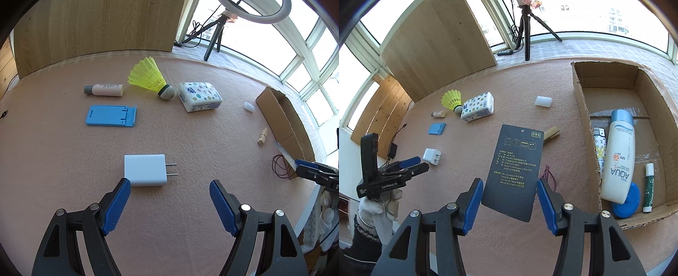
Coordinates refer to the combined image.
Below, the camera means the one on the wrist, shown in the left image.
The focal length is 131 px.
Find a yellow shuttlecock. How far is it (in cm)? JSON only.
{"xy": [148, 76], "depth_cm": 18.9}
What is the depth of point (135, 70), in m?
0.18
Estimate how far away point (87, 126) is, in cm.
16.5
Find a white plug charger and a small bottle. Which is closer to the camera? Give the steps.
White plug charger: pixel (145, 170), depth: about 13.8 cm
Small bottle: pixel (104, 90), depth: about 18.2 cm
Compare the depths: 13.8 < 18.2
Answer: white plug charger
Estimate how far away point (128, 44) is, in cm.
26.8
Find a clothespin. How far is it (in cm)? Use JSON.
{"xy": [262, 137], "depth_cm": 23.3}
